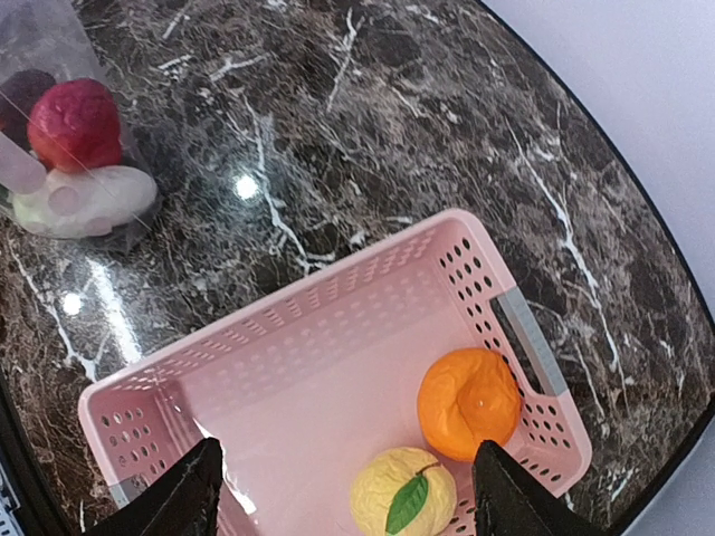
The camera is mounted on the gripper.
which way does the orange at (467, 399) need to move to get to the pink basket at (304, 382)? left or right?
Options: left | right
left
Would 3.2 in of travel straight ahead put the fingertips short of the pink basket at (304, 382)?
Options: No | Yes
Yes
